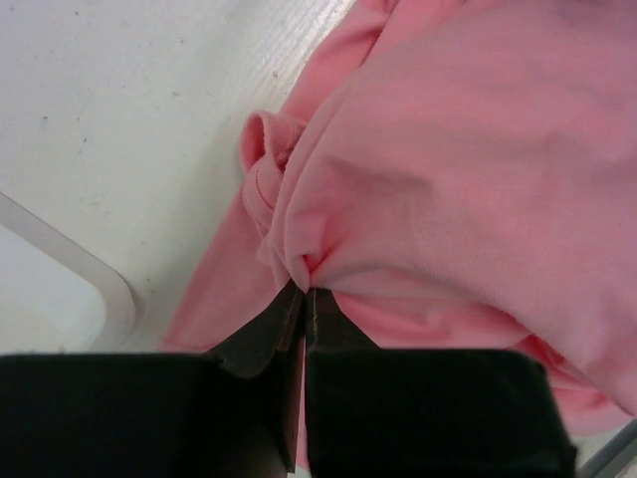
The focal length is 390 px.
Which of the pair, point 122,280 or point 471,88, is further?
point 122,280

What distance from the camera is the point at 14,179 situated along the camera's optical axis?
171mm

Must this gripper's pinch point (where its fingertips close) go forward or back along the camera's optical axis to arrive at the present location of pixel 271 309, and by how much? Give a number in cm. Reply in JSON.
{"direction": "back", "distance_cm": 4.0}

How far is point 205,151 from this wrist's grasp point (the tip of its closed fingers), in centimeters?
7.8

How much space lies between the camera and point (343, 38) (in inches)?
6.28

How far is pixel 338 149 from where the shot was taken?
0.117 metres

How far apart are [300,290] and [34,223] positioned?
0.131 metres

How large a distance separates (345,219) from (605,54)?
0.106 metres

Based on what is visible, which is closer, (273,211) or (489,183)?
(489,183)

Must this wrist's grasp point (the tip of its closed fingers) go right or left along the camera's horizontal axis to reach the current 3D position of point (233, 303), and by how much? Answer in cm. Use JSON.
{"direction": "left", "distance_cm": 3.6}

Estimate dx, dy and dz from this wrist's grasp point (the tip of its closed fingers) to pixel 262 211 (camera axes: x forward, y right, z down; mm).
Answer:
(7, -18, -29)

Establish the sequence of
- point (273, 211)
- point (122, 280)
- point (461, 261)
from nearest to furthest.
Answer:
point (461, 261)
point (273, 211)
point (122, 280)

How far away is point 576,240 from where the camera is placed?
11.5cm

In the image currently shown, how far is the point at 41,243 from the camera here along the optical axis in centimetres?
16.5

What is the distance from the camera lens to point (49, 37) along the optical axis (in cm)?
15.5

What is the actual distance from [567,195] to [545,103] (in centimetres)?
3.1

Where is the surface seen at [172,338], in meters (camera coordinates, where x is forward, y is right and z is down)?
(0.194, -0.074, 0.047)

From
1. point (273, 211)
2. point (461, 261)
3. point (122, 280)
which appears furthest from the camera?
point (122, 280)

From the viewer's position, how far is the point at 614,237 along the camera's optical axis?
0.118 meters

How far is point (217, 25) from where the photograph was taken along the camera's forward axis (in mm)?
159

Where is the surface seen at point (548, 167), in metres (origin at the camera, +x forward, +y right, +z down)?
(0.118, 0.070, -0.023)

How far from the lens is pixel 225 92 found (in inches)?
6.60

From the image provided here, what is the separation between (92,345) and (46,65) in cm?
11.9

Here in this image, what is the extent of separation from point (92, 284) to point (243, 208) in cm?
7.4

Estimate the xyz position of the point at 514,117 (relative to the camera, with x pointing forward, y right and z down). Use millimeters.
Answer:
(121, 60, -40)

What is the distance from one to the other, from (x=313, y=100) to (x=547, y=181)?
9.7 cm

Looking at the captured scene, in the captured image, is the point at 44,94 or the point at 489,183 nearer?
the point at 489,183
